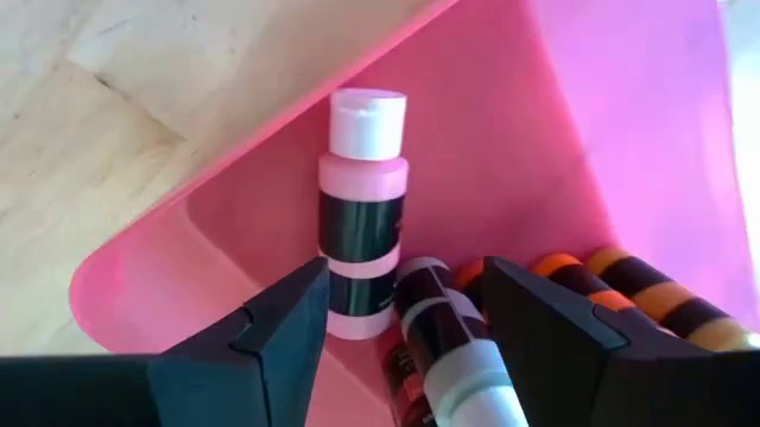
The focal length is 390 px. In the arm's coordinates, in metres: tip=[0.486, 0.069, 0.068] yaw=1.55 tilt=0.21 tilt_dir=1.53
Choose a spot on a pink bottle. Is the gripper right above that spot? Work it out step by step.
Pink bottle: pixel (361, 214)
Going straight down, the gripper lands at: (384, 225)
Error right in the picture ≈ -0.009 m
Error up in the picture ≈ 0.005 m
Picture right, in the arm's axes = (cos(yaw), sin(yaw)) = (cos(1.55), sin(1.55)) = (0.021, 1.000)
Picture up, in the arm's axes = (-sin(yaw), cos(yaw)) = (-1.000, 0.021)
Move = error right × picture right + error up × picture up = -0.009 × (0.021, 1.000) + 0.005 × (-1.000, 0.021) = (-0.005, -0.009) m
Goal = tip + move = (0.486, 0.069) + (-0.005, -0.009) = (0.481, 0.060) m
Length of the move = √((-0.005)² + (-0.009)²) = 0.010 m
Lined up (within 0.02 m)? 0.010 < 0.02, so yes
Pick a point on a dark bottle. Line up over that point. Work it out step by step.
Dark bottle: pixel (445, 350)
Going straight down, the gripper lands at: (384, 225)
Error right in the picture ≈ 0.018 m
Error up in the picture ≈ -0.041 m
Picture right, in the arm's axes = (cos(yaw), sin(yaw)) = (cos(1.55), sin(1.55)) = (0.021, 1.000)
Picture up, in the arm's axes = (-sin(yaw), cos(yaw)) = (-1.000, 0.021)
Move = error right × picture right + error up × picture up = 0.018 × (0.021, 1.000) + (-0.041) × (-1.000, 0.021) = (0.041, 0.017) m
Goal = tip + move = (0.486, 0.069) + (0.041, 0.017) = (0.527, 0.086) m
Length of the move = √(0.041² + 0.017²) = 0.044 m
Lined up before the move (within 0.02 m)? 0.044 ≥ 0.02, so no
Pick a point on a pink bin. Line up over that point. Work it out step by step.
Pink bin: pixel (665, 129)
Going straight down, the gripper lands at: (384, 225)
Error right in the picture ≈ 0.156 m
Error up in the picture ≈ 0.026 m
Picture right, in the arm's axes = (cos(yaw), sin(yaw)) = (cos(1.55), sin(1.55)) = (0.021, 1.000)
Picture up, in the arm's axes = (-sin(yaw), cos(yaw)) = (-1.000, 0.021)
Move = error right × picture right + error up × picture up = 0.156 × (0.021, 1.000) + 0.026 × (-1.000, 0.021) = (-0.023, 0.157) m
Goal = tip + move = (0.486, 0.069) + (-0.023, 0.157) = (0.463, 0.226) m
Length of the move = √((-0.023)² + 0.157²) = 0.159 m
Lined up before the move (within 0.02 m)? 0.159 ≥ 0.02, so no
